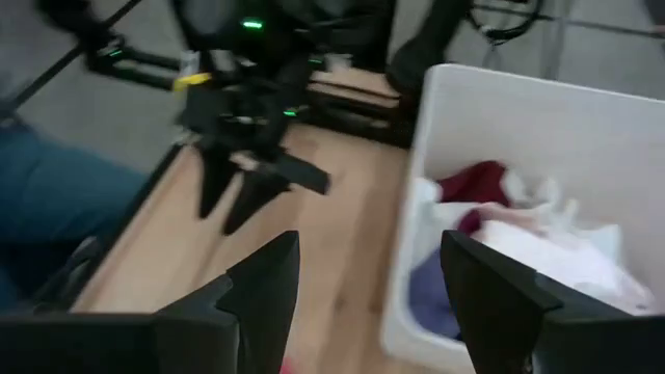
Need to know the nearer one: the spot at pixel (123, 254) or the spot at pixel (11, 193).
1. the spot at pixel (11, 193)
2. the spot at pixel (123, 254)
2
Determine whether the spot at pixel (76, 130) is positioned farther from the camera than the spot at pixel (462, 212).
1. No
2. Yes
2
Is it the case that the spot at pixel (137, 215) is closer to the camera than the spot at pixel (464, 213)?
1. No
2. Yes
1
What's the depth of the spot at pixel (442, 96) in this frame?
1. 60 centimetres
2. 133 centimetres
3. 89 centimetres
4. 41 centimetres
4
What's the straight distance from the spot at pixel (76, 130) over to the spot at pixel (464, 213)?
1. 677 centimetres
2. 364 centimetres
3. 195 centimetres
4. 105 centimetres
3
